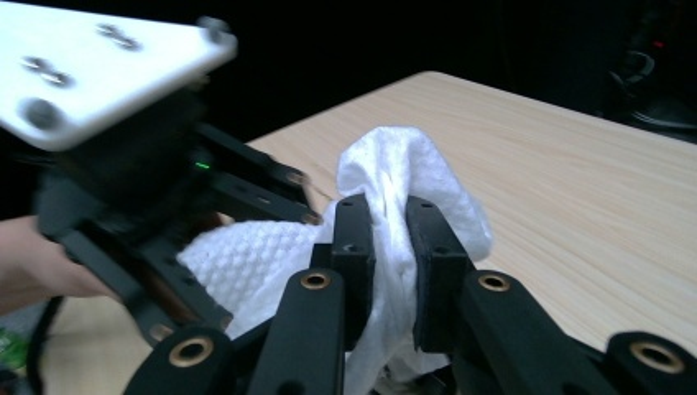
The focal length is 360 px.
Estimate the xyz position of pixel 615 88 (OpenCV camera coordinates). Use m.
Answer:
(1.011, -0.413, 1.339)

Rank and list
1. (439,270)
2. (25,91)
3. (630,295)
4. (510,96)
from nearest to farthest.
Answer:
(439,270) < (25,91) < (630,295) < (510,96)

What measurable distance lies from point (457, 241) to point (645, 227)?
1.021 feet

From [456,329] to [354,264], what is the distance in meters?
0.026

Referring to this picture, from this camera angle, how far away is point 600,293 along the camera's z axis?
253 mm

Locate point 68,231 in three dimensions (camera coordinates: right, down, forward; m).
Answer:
(-0.099, 0.012, 0.126)

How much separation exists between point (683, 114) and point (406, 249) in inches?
71.82

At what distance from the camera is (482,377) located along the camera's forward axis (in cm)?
6.2

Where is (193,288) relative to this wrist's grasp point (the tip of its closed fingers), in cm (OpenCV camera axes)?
(-6.4, 2.6, 1.5)

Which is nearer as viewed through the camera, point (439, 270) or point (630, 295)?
point (439, 270)

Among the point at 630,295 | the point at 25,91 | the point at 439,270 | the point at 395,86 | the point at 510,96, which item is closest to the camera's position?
the point at 439,270

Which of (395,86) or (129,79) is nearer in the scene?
(129,79)

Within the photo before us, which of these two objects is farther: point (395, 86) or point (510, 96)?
point (395, 86)

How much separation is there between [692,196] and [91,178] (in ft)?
1.439

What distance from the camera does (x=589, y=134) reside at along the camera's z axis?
0.413m

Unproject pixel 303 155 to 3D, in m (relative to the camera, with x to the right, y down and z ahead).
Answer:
(-0.057, -0.053, 0.455)

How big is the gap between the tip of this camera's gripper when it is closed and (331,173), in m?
0.304

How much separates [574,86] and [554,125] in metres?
1.099

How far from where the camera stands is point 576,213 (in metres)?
0.318

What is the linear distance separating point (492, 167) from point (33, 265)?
1.248 feet

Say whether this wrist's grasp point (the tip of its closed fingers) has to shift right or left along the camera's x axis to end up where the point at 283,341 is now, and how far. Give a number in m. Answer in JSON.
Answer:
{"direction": "left", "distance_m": 0.019}

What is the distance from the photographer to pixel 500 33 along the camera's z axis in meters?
1.242

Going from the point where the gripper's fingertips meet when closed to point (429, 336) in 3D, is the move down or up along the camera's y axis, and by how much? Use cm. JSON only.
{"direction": "down", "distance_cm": 2.4}

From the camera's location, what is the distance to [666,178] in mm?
339

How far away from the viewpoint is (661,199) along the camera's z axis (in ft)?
1.039

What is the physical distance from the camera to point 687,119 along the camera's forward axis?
1340 millimetres

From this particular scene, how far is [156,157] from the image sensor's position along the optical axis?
0.136 meters
